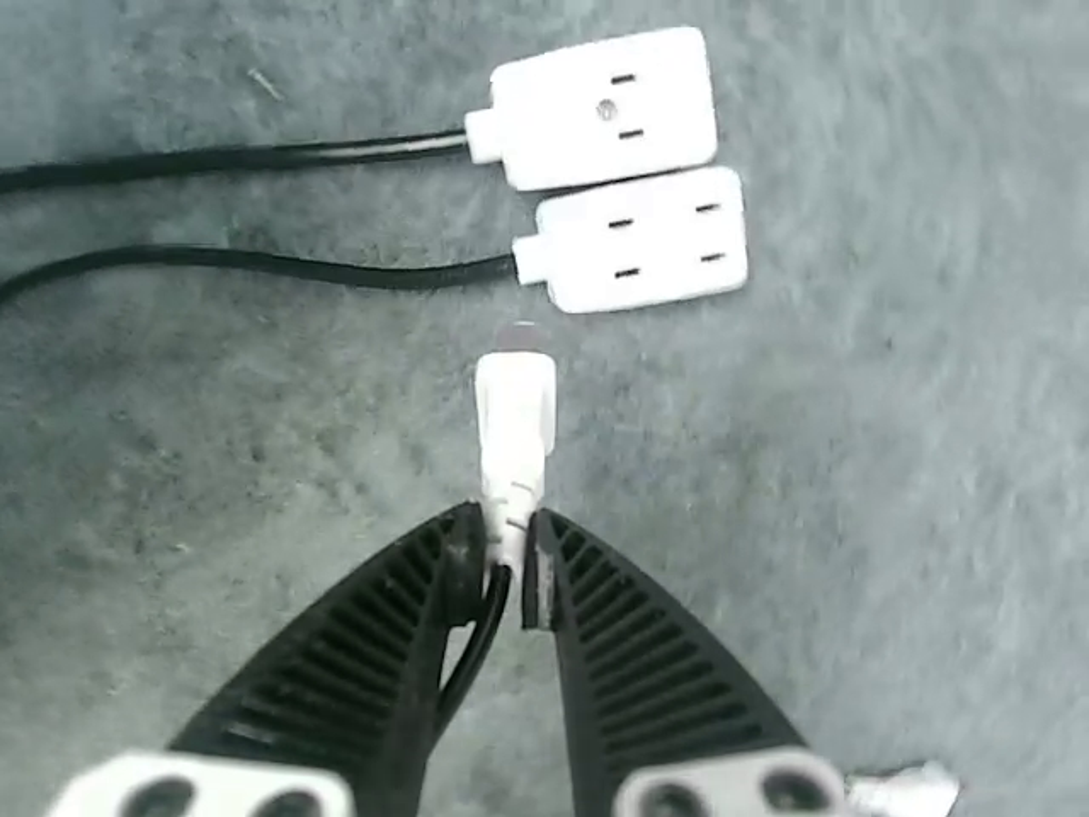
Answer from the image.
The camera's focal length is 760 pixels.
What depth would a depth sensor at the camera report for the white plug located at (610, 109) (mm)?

177 mm

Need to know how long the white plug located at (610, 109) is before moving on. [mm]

58 mm

